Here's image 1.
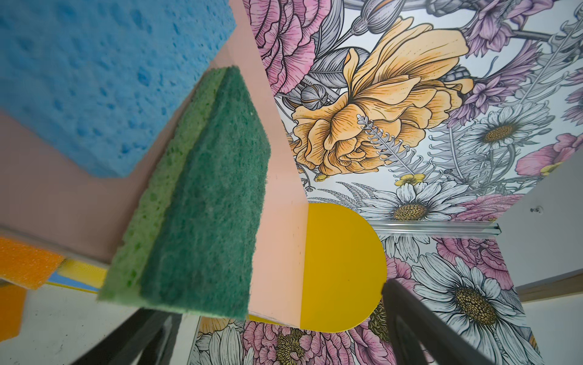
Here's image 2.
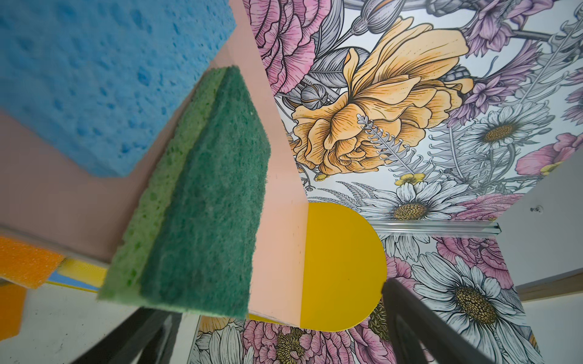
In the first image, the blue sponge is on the left.
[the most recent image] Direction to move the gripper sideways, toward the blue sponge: left.
